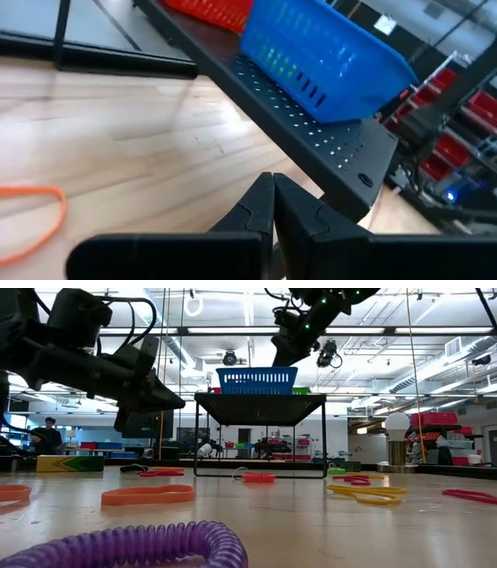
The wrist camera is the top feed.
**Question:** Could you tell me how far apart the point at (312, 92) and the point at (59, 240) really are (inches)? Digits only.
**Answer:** 7.4

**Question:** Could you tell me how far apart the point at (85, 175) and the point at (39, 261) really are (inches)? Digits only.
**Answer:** 2.8

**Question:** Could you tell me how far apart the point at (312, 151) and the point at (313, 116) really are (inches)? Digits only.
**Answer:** 1.7

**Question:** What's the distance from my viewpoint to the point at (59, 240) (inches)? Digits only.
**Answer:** 6.3

